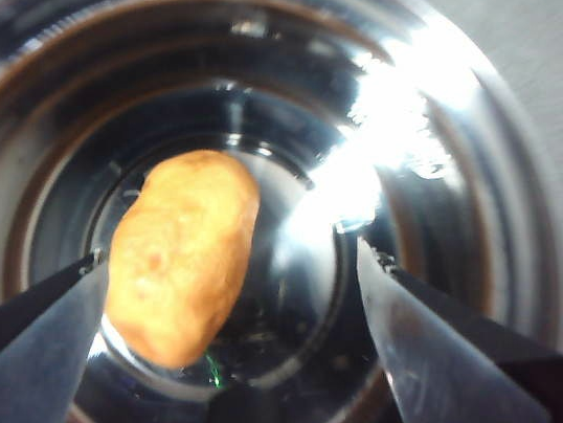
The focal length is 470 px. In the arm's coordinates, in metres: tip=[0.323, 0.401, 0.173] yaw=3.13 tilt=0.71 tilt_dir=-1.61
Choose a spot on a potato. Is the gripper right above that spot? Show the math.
Potato: pixel (180, 250)
Spot straight below the gripper: (230, 284)
Gap right in the picture: about -0.020 m
Gap up in the picture: about 0.012 m
Picture right, in the arm's axes = (cos(yaw), sin(yaw)) = (cos(3.13), sin(3.13)) = (-1.000, 0.012)
Picture up, in the arm's axes = (-sin(yaw), cos(yaw)) = (-0.012, -1.000)
Move = gap right * picture right + gap up * picture up = -0.020 * (-1.000, 0.012) + 0.012 * (-0.012, -1.000) = (0.020, -0.012) m
New position = tip + move = (0.323, 0.401) + (0.020, -0.012) = (0.343, 0.389) m
Distance to move = sqrt(0.020^2 + (-0.012)^2) = 0.023 m
Lined up (within 0.02 m)? 0.023 >= 0.02, so no
